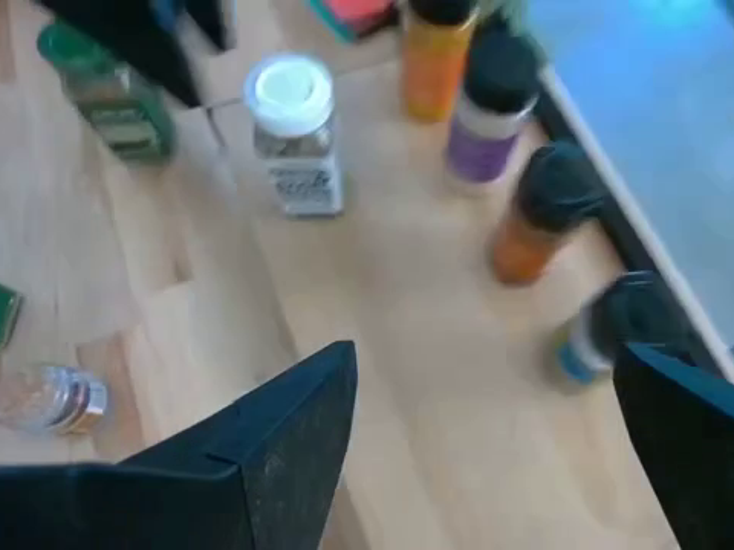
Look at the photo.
**Starting at the white cap at pixel (288, 93) in the picture, which direction, right or left, leads horizontally to the green-labelled jar at pixel (118, 101)?**
left

**Exchanging the white cap at pixel (288, 93) with the purple-labelled jar at pixel (499, 93), does the white cap at pixel (288, 93) travel toward the image's left or right side?**
right

**If this photo were rotated 90 degrees counterclockwise, would the purple-labelled jar at pixel (499, 93) end up below or above the green-labelled jar at pixel (118, 101)?**
above

